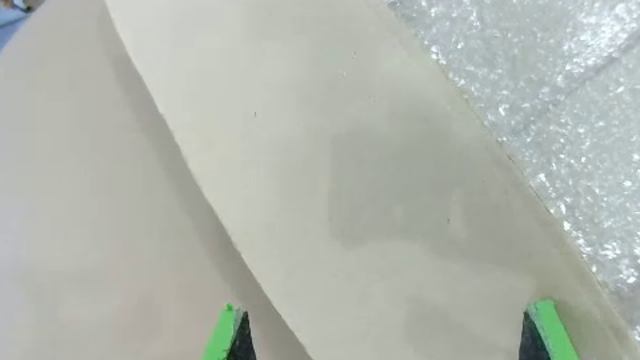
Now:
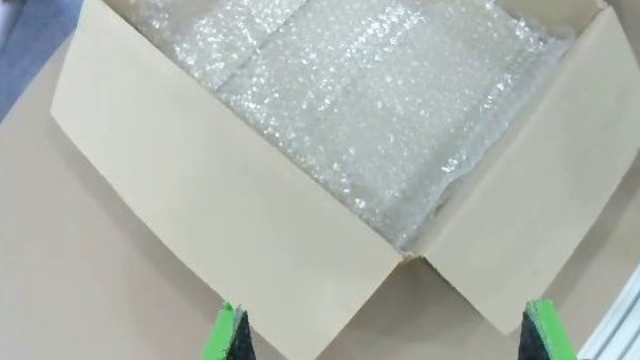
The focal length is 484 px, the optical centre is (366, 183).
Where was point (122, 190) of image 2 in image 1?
[183, 143]
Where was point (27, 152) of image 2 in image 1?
[65, 48]
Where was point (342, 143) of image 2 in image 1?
[573, 154]
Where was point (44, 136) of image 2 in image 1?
[93, 30]
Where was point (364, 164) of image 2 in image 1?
[602, 198]
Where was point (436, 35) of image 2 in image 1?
out of view
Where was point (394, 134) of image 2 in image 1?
out of view
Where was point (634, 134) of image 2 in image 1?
out of view
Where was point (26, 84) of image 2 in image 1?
out of view
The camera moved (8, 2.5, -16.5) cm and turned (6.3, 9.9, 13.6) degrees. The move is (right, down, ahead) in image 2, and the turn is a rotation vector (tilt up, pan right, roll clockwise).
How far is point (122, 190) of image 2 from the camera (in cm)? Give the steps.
Match in image 1: (183, 143)
Lens distortion: too large to triangulate
Depth by eye ≈ 37.2 cm
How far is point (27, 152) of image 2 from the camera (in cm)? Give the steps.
Match in image 1: (65, 48)
Lens distortion: too large to triangulate
Depth by eye ≈ 42.1 cm
